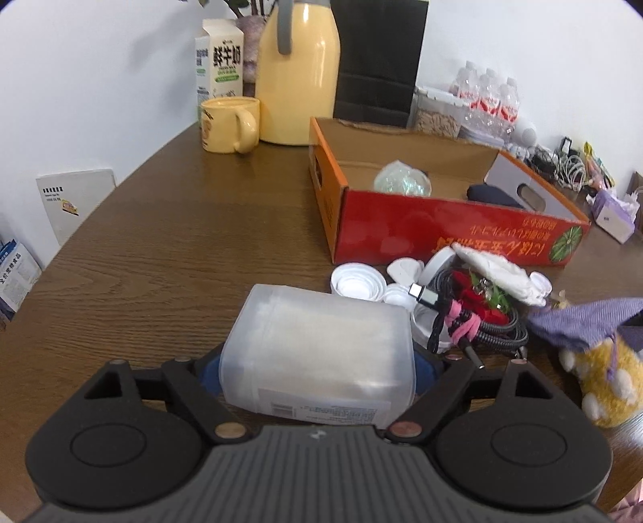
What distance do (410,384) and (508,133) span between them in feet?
2.595

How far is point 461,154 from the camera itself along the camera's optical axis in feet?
1.379

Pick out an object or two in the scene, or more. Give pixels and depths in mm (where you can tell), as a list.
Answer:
- translucent white plastic box (320, 348): 120 mm
- red cardboard box (442, 229): 233 mm
- yellow plush toy (603, 378)
- clear crumpled bag (402, 183)

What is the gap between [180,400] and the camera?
0.071 metres

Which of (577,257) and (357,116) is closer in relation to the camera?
(577,257)

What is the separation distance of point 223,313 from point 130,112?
77.3cm

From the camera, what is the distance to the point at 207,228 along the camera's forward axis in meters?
0.276

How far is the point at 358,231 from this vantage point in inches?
8.92

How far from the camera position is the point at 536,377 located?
7.4 centimetres

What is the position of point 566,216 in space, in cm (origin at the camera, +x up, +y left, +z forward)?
(7.0, -32.7, 29.3)

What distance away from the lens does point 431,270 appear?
21.4cm

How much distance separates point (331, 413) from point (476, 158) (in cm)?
47.4

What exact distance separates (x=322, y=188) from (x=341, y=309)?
0.173 metres

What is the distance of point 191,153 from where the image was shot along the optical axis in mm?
420

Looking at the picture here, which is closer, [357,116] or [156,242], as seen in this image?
[156,242]

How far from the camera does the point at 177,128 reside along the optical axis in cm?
67.0

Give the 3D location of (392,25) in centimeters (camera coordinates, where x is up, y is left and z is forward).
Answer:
(47.6, -14.2, 43.0)

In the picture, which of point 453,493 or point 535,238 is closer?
point 453,493
